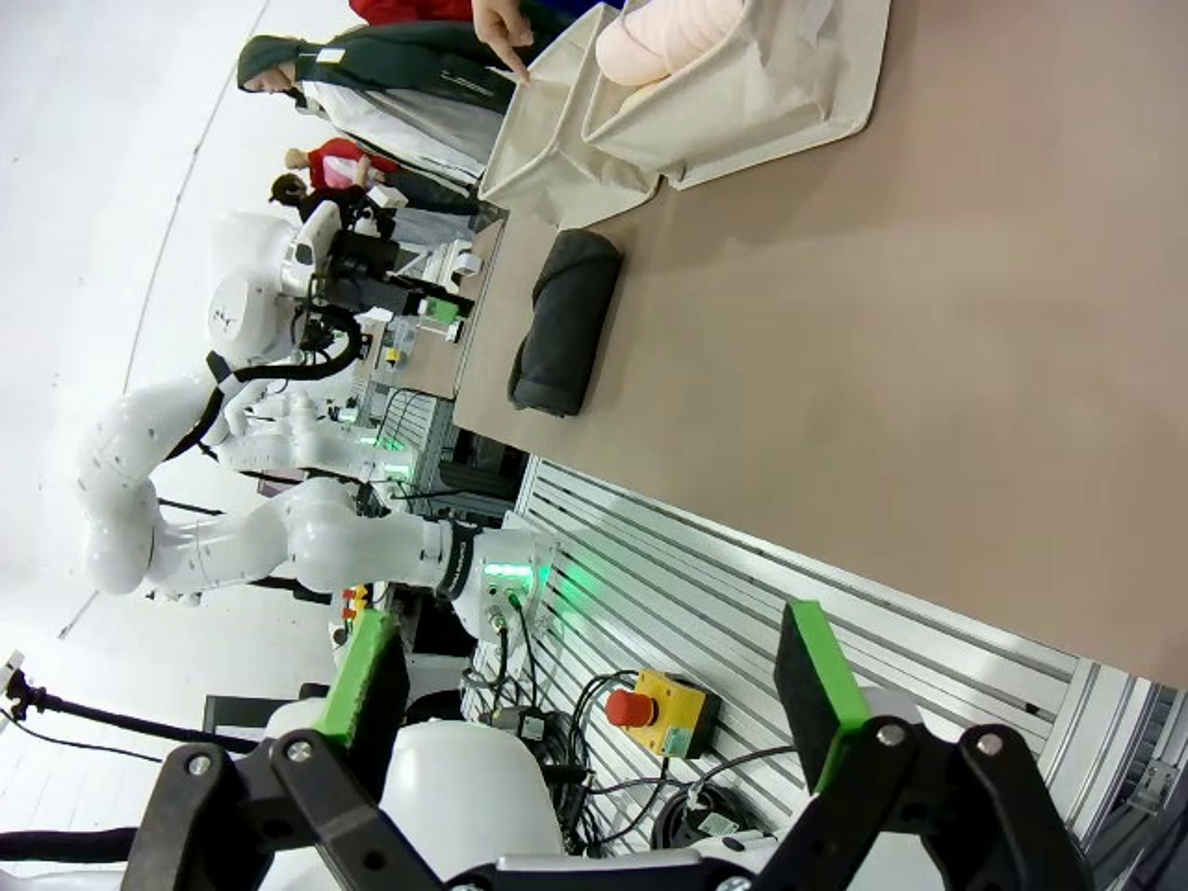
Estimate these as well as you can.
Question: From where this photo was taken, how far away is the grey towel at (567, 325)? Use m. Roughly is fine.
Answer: 0.72

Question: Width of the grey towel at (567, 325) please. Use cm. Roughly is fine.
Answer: 8

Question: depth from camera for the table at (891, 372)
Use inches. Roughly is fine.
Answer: 15

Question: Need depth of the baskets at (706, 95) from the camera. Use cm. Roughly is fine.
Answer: 47

